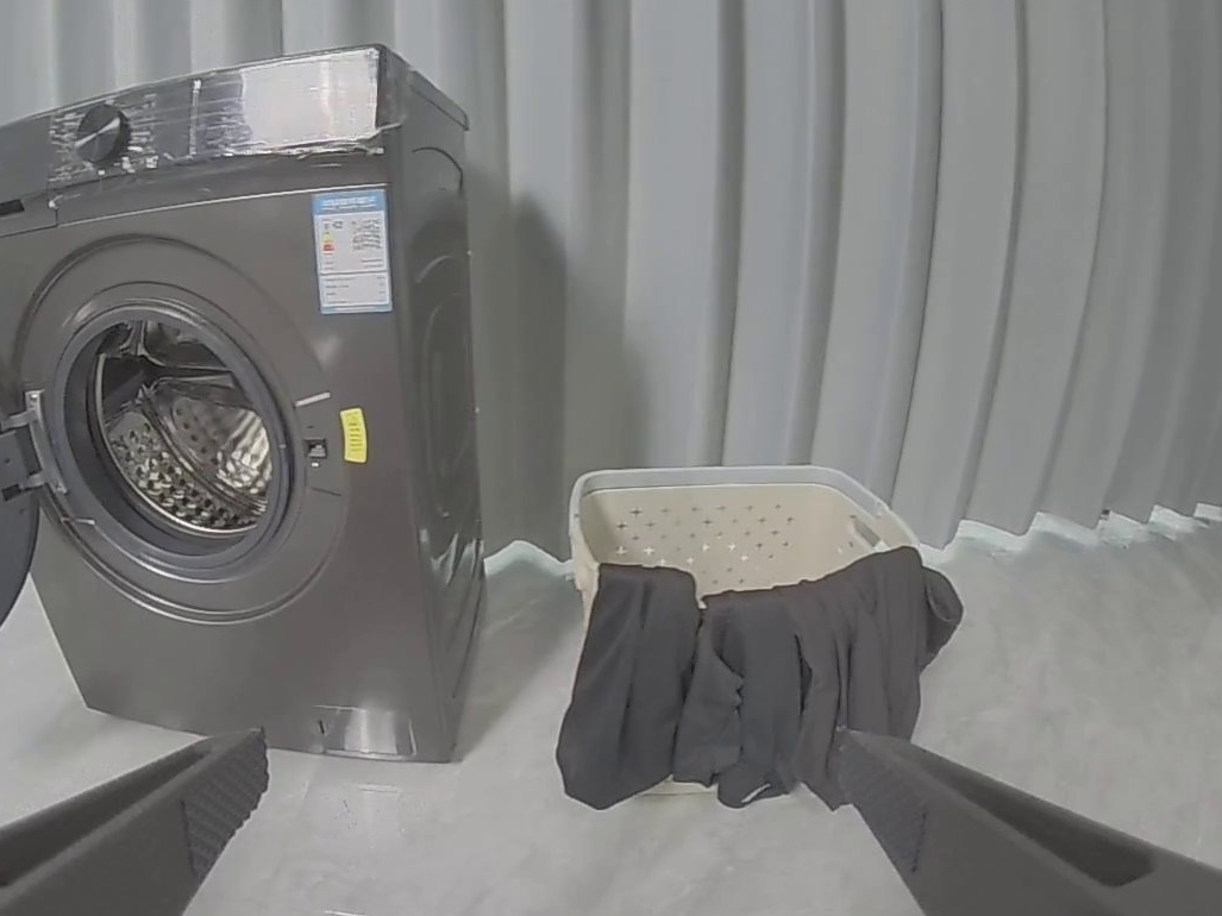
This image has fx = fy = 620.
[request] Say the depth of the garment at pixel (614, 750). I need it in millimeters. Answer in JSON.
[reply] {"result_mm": 576}
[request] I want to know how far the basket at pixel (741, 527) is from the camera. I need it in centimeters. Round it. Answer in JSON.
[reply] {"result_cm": 85}
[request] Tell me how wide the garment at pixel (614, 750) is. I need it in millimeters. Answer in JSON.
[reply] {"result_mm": 110}
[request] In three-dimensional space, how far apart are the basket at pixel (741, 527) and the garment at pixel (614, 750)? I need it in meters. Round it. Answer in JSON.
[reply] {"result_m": 0.39}
